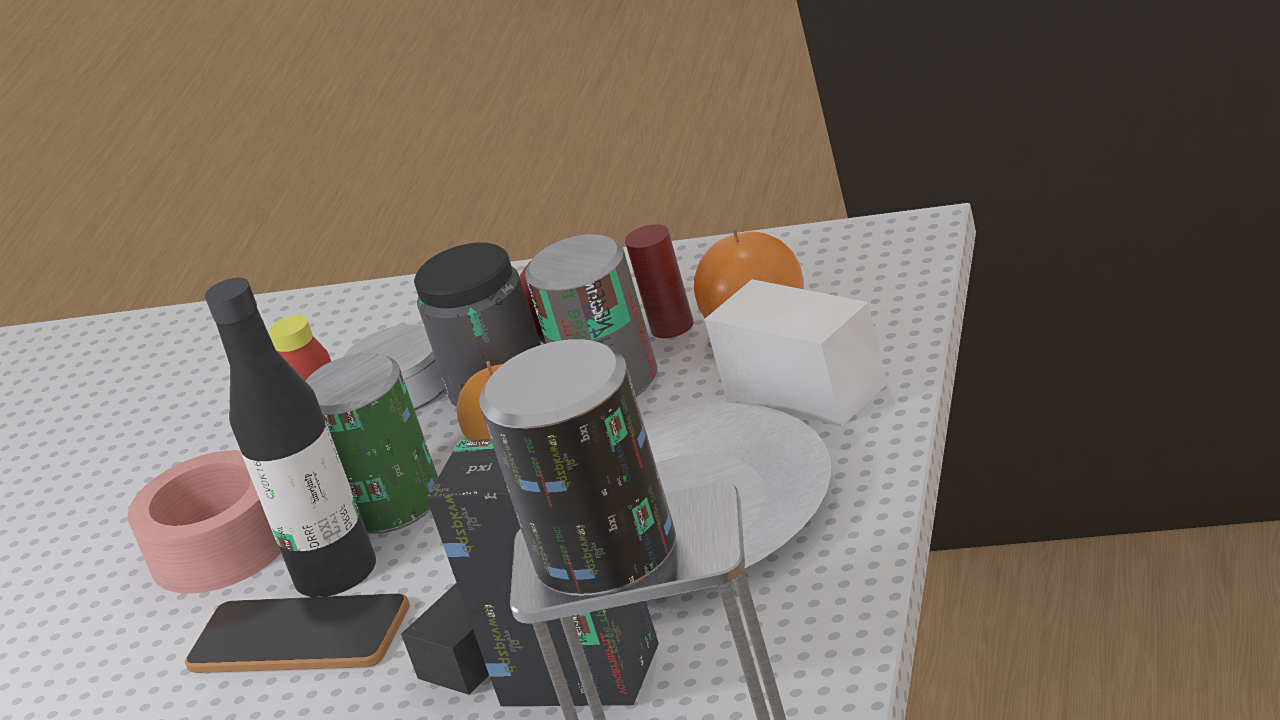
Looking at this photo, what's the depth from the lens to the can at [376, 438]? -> Estimated at 5.7 feet.
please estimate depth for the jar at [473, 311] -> Roughly 6.0 feet from the viewpoint.
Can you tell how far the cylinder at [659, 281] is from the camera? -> Somewhere near 6.2 feet.
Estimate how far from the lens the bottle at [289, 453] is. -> Its depth is about 5.4 feet.
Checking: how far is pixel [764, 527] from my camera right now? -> Depth: 5.4 feet.
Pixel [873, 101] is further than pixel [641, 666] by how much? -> That's about 3.6 feet.
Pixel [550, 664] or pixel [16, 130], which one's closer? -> Pixel [550, 664] sits closer.
